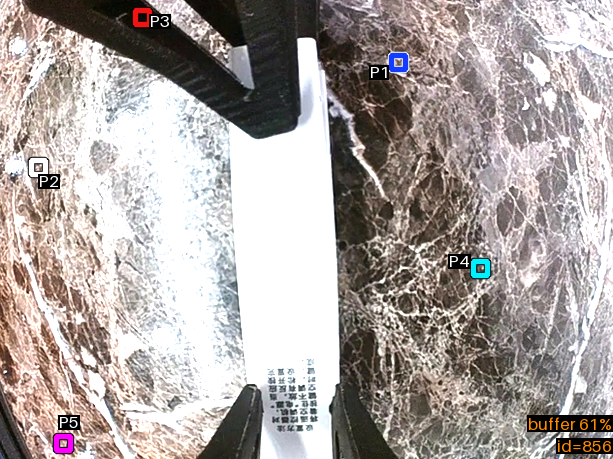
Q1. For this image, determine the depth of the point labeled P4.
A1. 11.9 centimeters

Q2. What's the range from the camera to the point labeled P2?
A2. 12.8 centimeters

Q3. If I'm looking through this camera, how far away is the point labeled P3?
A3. 6.2 centimeters

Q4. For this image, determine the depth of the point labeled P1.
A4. 11.8 centimeters

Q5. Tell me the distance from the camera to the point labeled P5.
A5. 13.2 centimeters

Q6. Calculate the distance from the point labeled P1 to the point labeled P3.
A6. 9.6 centimeters

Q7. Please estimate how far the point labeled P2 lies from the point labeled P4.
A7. 21.0 centimeters

